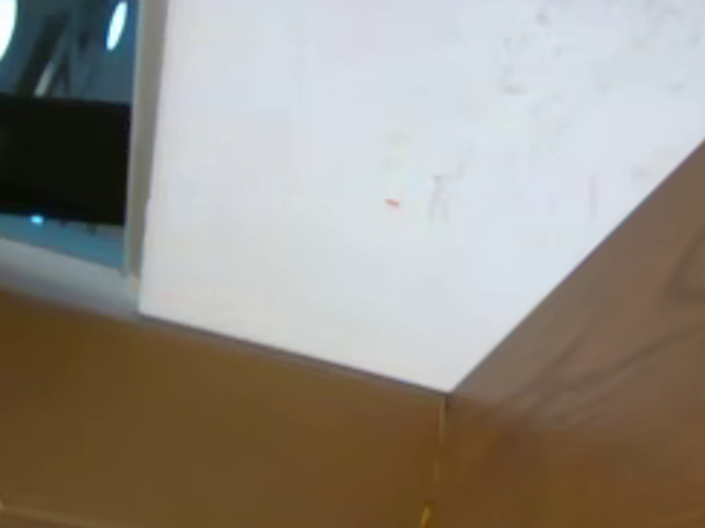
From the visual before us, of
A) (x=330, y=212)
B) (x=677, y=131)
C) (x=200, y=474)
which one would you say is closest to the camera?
(x=677, y=131)

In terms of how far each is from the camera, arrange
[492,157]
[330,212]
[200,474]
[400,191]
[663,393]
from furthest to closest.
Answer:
[200,474]
[330,212]
[400,191]
[492,157]
[663,393]

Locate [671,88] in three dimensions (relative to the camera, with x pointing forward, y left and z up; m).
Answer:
(0.578, -0.202, 0.113)

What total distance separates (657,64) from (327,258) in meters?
0.39

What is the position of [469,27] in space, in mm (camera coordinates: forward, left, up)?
(581, -73, 144)

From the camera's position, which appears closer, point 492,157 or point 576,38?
point 576,38

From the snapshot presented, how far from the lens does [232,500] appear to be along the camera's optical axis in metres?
0.97

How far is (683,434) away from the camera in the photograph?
1.705ft

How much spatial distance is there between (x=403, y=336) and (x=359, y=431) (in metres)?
0.13

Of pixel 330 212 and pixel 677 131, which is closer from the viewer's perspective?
pixel 677 131

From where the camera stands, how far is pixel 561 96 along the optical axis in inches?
24.08

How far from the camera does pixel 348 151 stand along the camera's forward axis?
2.367ft

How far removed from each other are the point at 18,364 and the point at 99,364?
7.2 cm

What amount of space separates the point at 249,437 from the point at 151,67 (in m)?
0.44

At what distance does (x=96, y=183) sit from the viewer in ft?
3.06

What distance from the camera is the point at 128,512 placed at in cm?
94.9

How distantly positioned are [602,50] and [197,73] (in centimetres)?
27.9

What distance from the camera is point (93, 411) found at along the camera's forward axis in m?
0.98

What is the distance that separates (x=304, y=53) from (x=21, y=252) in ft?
1.69

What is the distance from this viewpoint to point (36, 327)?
3.321ft

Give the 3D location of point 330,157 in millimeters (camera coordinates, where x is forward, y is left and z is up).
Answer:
(734, 12, 80)

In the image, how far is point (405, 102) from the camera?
655 mm

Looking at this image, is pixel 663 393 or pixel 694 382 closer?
pixel 694 382
